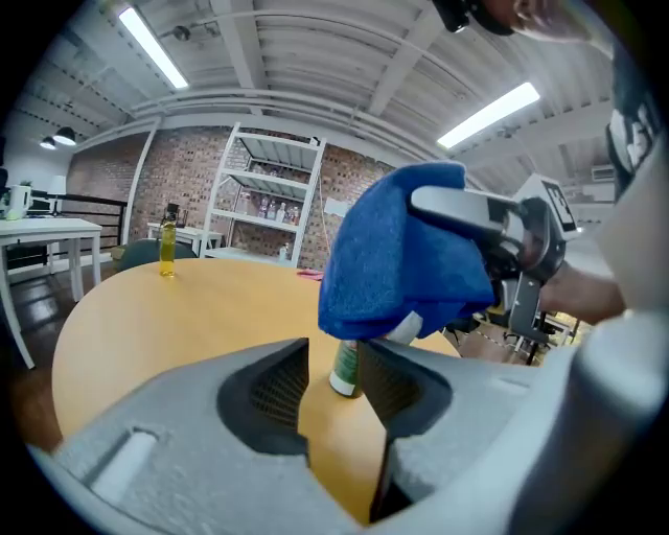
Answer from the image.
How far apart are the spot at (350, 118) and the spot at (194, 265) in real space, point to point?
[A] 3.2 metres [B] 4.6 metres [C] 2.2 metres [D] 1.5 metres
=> C
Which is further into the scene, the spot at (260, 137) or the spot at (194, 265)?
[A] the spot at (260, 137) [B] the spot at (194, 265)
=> A
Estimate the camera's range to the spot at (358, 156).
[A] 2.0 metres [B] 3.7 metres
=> A
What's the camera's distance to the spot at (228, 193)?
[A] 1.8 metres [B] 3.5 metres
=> A
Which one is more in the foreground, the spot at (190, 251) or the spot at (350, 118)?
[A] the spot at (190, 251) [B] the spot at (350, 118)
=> A
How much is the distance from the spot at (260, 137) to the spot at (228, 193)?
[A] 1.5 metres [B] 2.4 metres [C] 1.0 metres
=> C
